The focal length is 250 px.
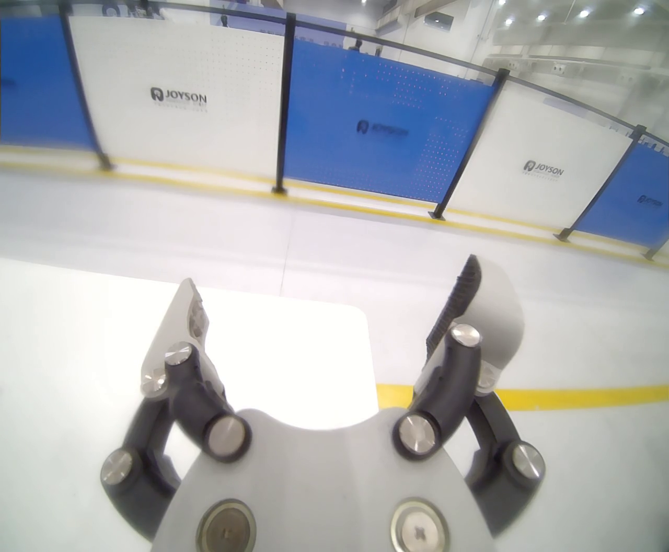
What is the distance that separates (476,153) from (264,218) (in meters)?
1.776

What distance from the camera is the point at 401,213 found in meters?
2.122

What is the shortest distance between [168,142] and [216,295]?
2.061 meters

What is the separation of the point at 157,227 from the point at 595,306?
3064mm

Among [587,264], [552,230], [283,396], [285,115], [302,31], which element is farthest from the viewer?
[552,230]

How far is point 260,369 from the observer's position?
0.377m

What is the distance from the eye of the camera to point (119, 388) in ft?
1.054

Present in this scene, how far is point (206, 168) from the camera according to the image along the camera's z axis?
2.059m

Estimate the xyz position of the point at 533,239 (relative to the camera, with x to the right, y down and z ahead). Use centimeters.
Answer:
(187.9, -23.5, 223.7)

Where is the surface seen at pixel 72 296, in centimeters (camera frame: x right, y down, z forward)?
(-44.3, 5.4, 40.9)

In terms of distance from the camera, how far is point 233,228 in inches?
65.03

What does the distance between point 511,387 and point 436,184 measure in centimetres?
162.3

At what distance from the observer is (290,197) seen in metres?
2.038

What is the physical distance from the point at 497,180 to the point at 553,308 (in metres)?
1.171

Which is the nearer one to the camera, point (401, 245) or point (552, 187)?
point (401, 245)

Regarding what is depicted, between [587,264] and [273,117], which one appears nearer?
[273,117]

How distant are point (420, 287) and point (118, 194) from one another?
2183mm

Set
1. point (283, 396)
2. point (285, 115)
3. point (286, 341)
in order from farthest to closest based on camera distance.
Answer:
point (285, 115) > point (286, 341) > point (283, 396)

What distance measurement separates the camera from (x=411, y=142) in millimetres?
1926

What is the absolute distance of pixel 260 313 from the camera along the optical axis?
1.485 feet

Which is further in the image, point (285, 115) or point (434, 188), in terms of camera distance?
point (434, 188)

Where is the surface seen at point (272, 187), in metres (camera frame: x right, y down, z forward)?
(-0.479, -0.642, 2.097)

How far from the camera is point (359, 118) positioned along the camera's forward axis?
5.953 feet
